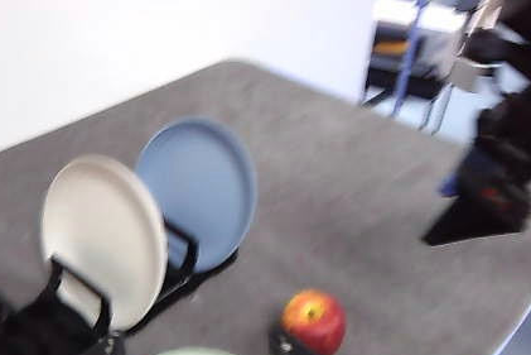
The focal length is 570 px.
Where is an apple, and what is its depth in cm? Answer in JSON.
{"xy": [313, 317], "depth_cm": 63.1}
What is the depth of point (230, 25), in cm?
123.7
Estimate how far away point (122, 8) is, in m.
1.02
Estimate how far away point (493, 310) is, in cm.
71.3
